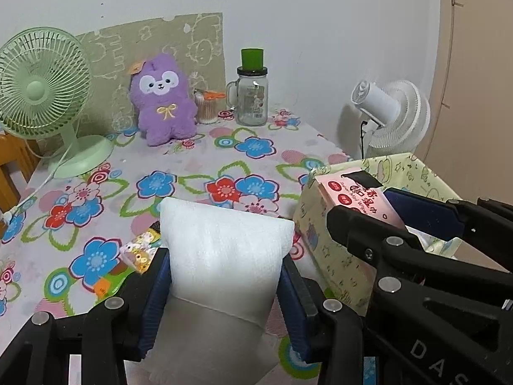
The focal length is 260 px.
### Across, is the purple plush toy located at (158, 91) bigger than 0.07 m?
yes

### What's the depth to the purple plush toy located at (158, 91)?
54 cm

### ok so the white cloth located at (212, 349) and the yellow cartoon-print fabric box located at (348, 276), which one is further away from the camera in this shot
the yellow cartoon-print fabric box

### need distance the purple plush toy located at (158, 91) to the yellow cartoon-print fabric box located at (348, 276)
51 cm

